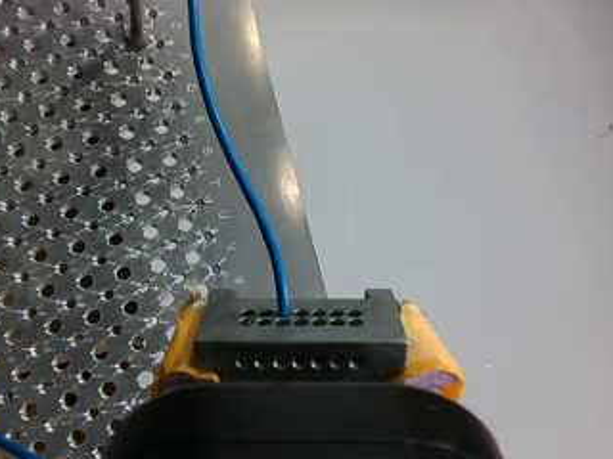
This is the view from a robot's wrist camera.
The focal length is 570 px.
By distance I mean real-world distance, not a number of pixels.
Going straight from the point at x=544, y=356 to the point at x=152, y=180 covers ninety-six centimetres.
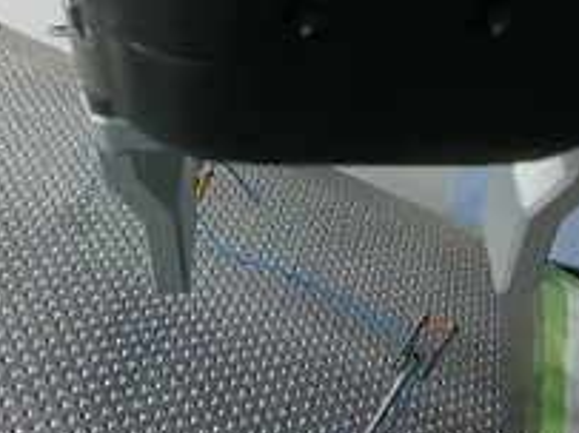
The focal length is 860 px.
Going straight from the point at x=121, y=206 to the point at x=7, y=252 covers fifteen centimetres.
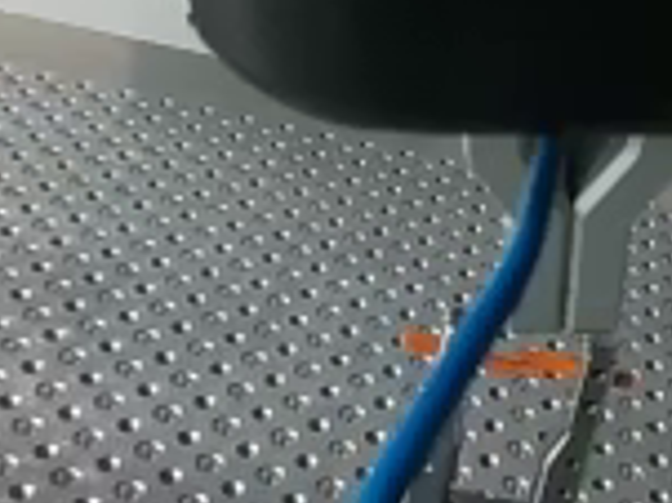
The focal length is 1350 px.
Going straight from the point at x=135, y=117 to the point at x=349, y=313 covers eighteen centimetres.
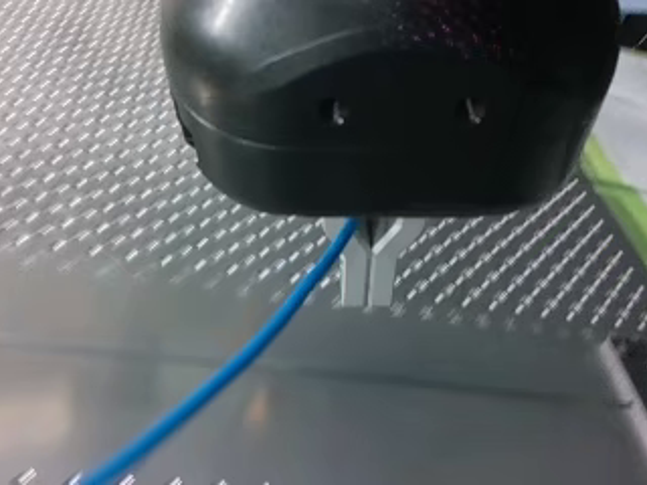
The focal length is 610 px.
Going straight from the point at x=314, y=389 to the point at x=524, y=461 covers twelve centimetres.
